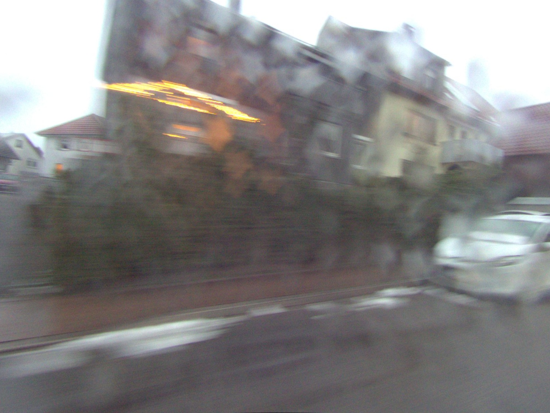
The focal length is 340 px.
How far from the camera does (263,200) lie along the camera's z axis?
6784 millimetres

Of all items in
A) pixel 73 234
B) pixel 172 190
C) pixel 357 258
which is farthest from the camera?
pixel 357 258

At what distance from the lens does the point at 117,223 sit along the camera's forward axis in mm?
5289

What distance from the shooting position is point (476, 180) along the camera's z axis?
1088 centimetres

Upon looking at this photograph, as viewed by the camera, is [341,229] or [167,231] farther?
[341,229]

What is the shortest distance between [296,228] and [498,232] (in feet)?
12.4

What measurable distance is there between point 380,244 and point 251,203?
382 centimetres

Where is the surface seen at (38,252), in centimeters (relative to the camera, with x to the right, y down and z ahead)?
(-338, 63, 490)

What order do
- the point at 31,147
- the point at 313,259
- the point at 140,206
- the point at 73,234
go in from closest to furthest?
the point at 73,234 → the point at 140,206 → the point at 313,259 → the point at 31,147

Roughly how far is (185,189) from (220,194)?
0.67m

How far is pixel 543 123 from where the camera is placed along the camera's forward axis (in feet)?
64.0

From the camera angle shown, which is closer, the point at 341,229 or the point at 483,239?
the point at 483,239

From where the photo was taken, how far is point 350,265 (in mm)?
7702

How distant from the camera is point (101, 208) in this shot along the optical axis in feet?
17.4

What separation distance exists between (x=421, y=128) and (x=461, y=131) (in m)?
13.0

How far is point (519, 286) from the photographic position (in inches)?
215

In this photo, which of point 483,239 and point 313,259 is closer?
point 483,239

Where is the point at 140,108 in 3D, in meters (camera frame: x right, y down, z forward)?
(-2.36, -1.64, 5.98)

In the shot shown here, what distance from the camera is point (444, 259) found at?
606 centimetres

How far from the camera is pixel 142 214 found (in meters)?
5.50

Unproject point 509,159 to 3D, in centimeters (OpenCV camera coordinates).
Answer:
(1375, -262, 1964)

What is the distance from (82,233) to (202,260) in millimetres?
1955

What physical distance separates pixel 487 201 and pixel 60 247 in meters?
12.0
